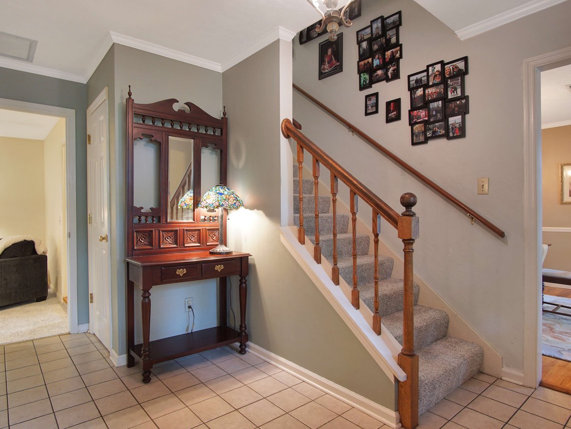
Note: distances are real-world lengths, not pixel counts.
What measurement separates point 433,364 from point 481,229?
0.99m

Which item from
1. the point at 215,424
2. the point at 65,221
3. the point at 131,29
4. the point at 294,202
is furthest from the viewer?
the point at 65,221

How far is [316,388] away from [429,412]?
658mm

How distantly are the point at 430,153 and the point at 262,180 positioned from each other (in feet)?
4.37

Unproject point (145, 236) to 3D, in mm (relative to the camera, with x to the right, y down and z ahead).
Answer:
(-1083, 167, 2650)

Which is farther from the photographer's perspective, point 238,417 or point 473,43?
point 473,43

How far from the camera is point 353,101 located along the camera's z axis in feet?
11.0

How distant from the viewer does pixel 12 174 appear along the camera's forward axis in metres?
5.53

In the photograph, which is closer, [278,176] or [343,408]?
[343,408]

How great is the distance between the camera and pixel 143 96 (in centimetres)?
271

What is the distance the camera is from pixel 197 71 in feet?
9.89

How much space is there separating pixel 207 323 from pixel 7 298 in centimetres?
295

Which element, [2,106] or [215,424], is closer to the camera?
[215,424]

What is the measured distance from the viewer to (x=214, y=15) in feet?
7.74

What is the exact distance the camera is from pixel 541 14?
7.14 ft

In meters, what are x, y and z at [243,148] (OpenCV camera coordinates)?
(-0.36, -0.56, 2.93)

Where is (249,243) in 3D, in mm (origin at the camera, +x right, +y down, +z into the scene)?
(-296, 239, 2846)

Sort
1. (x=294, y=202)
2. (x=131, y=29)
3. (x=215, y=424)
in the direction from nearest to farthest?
(x=215, y=424), (x=131, y=29), (x=294, y=202)

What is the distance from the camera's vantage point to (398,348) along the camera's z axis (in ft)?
6.43

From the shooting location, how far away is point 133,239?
8.45ft

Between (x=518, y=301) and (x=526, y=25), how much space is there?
1747 millimetres

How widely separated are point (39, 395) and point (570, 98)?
235 inches

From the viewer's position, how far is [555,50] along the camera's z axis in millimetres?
2137
